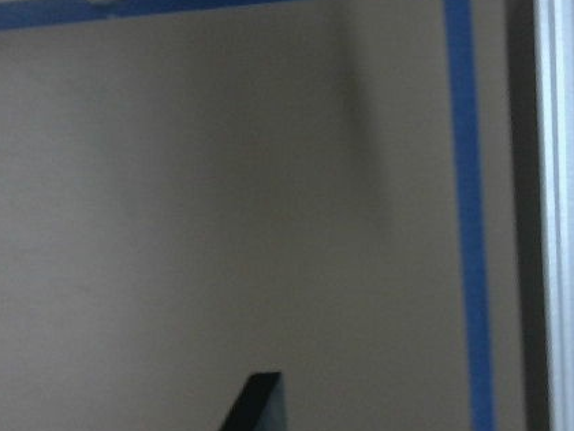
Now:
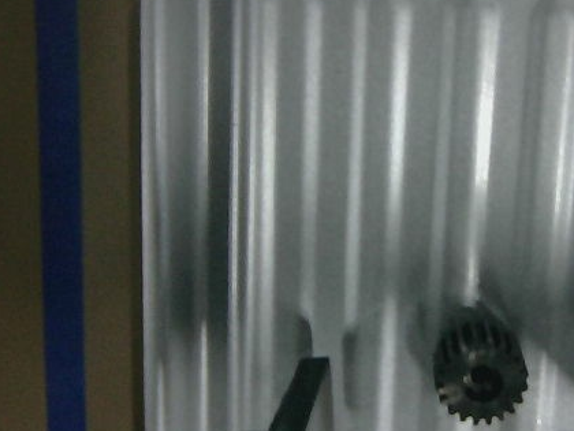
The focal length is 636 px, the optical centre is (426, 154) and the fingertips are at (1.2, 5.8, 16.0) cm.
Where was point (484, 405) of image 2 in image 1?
out of view
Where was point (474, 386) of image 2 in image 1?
out of view
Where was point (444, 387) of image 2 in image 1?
out of view
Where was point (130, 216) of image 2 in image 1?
[511, 158]
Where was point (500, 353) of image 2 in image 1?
out of view
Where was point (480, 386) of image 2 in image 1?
out of view
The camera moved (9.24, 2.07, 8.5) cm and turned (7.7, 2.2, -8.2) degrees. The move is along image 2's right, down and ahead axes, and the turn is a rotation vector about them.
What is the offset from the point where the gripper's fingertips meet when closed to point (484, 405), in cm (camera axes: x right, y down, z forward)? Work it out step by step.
Match in image 1: out of view, so can't triangulate
Depth ≈ 14.6 cm
Right of the camera = (x - centre x) × depth / focal length = (484 - 426) × 14.6 / 636 = 1.3 cm
Down from the camera = (y - centre y) × depth / focal length = (405 - 154) × 14.6 / 636 = 5.8 cm
From the fingertips = (right, down, depth) - fingertips = (1.3, 5.8, 14.6) - (1.2, 5.8, 16.0) = (0.1, 0.0, -1.4) cm
Is that point where the fingertips would close? yes
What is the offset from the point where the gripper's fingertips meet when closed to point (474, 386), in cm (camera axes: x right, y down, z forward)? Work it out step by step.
Match in image 1: out of view, so can't triangulate
Depth ≈ 14.8 cm
Right of the camera = (x - centre x) × depth / focal length = (474 - 426) × 14.8 / 636 = 1.1 cm
Down from the camera = (y - centre y) × depth / focal length = (386 - 154) × 14.8 / 636 = 5.4 cm
From the fingertips = (right, down, depth) - fingertips = (1.1, 5.4, 14.8) - (1.2, 5.8, 16.0) = (-0.1, -0.4, -1.2) cm
Is that point where the fingertips would close? yes
